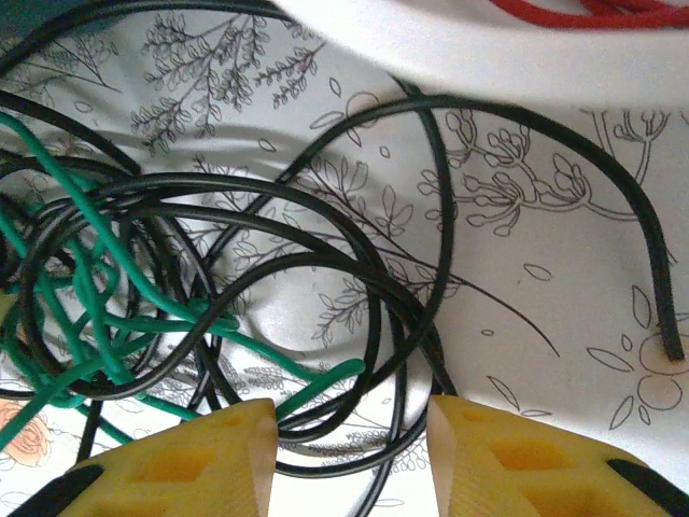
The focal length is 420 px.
Question: How far would I have to move to get from the spot at pixel [453, 151] to the spot at pixel [305, 52] in a straight line? Use cm. Round it.
Answer: 5

Question: Looking at this photo, what's the depth of the spot at pixel [19, 123]? Use cm. Round it.
Answer: 11

Question: Give the 3D distance separating the spot at pixel [19, 123] and the spot at pixel [298, 112]. Use cm. Round it.
Answer: 8

Question: Which would the camera see as farther away: the spot at pixel [453, 151] or the spot at pixel [41, 54]?
Answer: spot at pixel [41, 54]

Question: please estimate depth for the spot at pixel [591, 229]
Use cm. Round it.
Answer: 10

Question: How far off is the spot at pixel [305, 52] from whoever took this picture? Use cm. Round it.
Answer: 11

Question: Depth of the spot at pixel [425, 501] from the viewer? Use cm. Round it.
Answer: 12

Question: Is the spot at pixel [298, 112] nearer than 6 centimeters to the camera or not? Write 1 for yes and 0 for no.
Answer: 0

